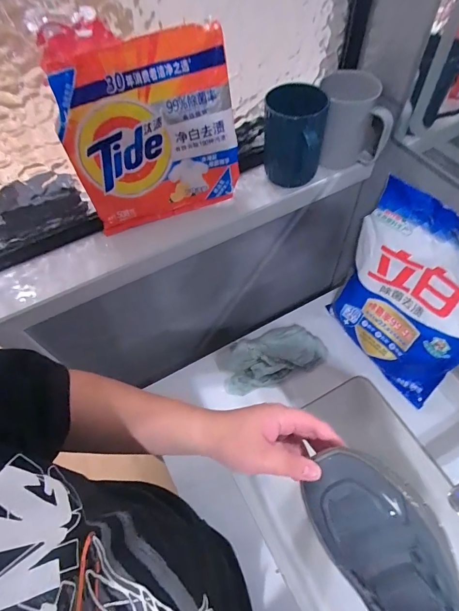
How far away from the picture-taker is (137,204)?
1.535 ft

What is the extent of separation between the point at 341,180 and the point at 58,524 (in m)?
0.526

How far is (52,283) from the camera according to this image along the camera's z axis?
451 millimetres

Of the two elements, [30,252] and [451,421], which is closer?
[30,252]

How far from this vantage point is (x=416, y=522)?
0.312 meters

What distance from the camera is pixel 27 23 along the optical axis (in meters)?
0.299

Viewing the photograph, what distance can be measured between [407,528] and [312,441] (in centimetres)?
11.2

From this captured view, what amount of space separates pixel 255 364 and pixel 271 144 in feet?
1.206

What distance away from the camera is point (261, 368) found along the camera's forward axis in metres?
0.644

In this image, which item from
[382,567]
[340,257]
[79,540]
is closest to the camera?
[79,540]

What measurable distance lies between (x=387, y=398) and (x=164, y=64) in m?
0.609

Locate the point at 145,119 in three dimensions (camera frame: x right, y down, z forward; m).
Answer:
(-0.094, -0.209, 0.399)

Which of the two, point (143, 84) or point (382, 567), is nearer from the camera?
point (382, 567)

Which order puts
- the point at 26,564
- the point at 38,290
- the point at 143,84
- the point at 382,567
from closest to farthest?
the point at 26,564
the point at 382,567
the point at 143,84
the point at 38,290

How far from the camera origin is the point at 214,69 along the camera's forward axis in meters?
0.377

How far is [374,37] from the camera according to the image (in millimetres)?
463

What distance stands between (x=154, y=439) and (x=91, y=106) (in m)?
0.352

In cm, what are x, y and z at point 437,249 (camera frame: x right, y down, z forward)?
(29.2, -7.9, 49.8)

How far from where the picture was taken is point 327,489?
0.330 metres

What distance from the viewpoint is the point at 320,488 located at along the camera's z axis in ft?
1.097

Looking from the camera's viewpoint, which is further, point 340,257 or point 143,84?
point 340,257

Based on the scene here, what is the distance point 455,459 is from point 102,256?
0.629 metres

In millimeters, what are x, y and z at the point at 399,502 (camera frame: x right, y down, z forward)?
(152, 177, 319)
